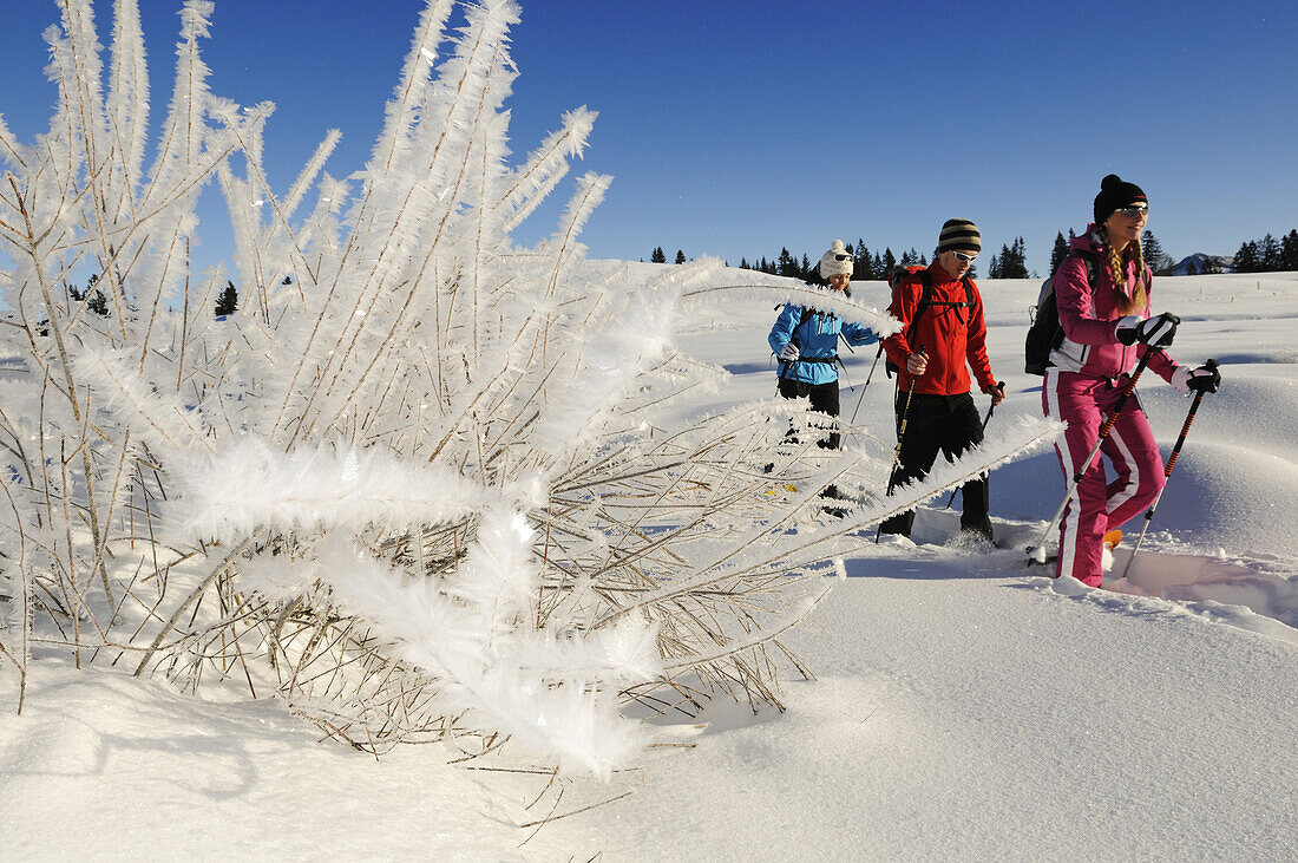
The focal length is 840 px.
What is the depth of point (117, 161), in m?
1.624
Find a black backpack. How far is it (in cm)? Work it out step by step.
Position in the image: (1050, 319)
Edges: (1026, 371), (1085, 249)
Apparent size = sqrt((1085 - 1026)^2 + (371 - 249)^2) = 136 px
Real size ≈ 59.8 cm
Depth = focal length * real size / apparent size = 840 * 59.8 / 136 = 369.4 cm
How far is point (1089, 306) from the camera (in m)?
3.435
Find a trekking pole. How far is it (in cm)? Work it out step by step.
Position in the image: (1167, 471)
Edges: (1123, 575), (1214, 360)
Apparent size = sqrt((1214 - 1123)^2 + (575 - 360)^2) = 233 px
Real size ≈ 98.4 cm
Depth = focal length * real size / apparent size = 840 * 98.4 / 233 = 354.7 cm
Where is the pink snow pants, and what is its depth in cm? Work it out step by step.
Position in the image: (1093, 488)
Edges: (1099, 379), (1099, 584)
Apparent size = 584 - 379 = 205 px
Real size ≈ 84.4 cm
Depth = focal length * real size / apparent size = 840 * 84.4 / 205 = 345.8 cm
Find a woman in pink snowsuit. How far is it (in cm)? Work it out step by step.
Position in the image: (1107, 373)
Edges: (1095, 583), (1119, 178)
Apparent size = sqrt((1119 - 1095)^2 + (583 - 178)^2) = 406 px
Real size ≈ 166.6 cm
Depth = focal length * real size / apparent size = 840 * 166.6 / 406 = 344.7 cm
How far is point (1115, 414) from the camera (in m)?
3.444
